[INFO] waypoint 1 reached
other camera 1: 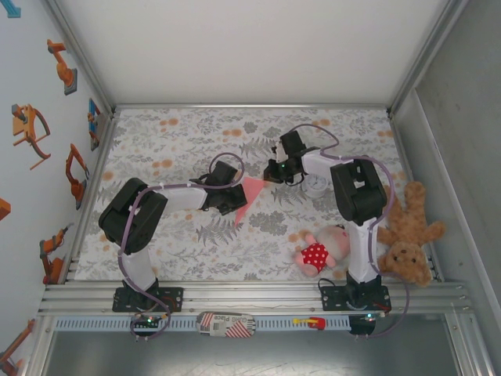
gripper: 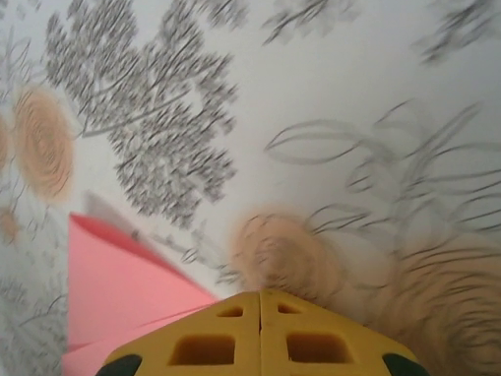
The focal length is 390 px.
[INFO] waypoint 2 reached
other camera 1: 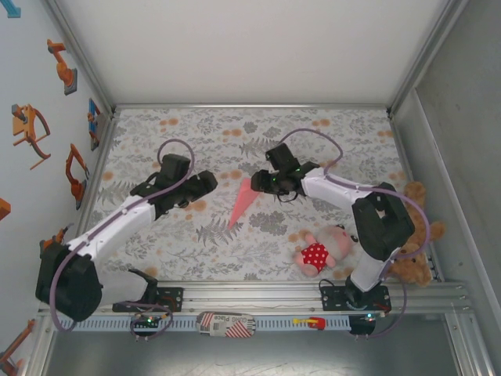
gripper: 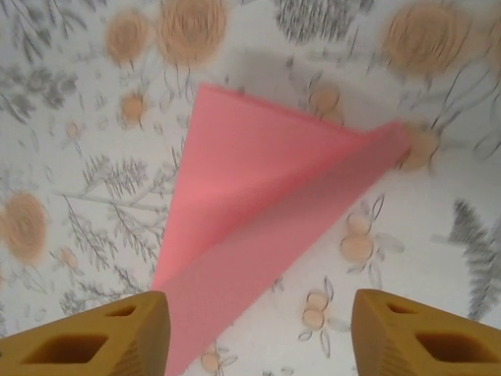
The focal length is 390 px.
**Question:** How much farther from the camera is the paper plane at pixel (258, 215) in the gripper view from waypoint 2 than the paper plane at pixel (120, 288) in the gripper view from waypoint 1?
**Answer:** 1.3 inches

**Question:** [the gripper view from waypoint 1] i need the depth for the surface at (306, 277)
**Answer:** 3.4 inches

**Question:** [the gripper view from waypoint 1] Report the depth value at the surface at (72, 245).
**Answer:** 5.3 inches

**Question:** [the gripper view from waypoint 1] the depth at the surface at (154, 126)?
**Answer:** 4.2 inches

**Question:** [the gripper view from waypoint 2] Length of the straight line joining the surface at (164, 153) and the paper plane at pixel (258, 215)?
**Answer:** 2.6 inches

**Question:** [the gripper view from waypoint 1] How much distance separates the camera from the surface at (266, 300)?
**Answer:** 3.4 inches

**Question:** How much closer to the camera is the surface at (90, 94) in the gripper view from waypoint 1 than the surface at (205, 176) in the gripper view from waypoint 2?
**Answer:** 2.1 inches

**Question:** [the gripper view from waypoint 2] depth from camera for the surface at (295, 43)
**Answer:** 6.3 inches

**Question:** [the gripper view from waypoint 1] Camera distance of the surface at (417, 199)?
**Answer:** 2.7 inches

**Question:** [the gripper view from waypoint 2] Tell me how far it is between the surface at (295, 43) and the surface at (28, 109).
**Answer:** 7.2 inches

